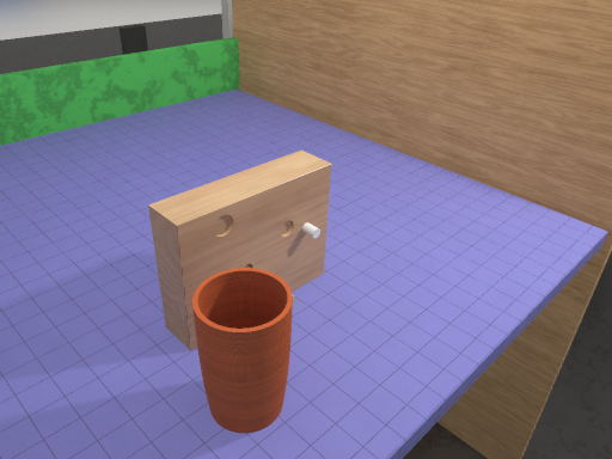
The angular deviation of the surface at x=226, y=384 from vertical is 2 degrees.
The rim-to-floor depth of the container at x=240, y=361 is 12 centimeters.
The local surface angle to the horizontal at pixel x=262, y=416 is 84 degrees.
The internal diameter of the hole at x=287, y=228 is 2 centimeters.
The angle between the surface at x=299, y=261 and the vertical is 0 degrees.
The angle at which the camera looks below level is 32 degrees.
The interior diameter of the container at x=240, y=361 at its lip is 7 centimeters.
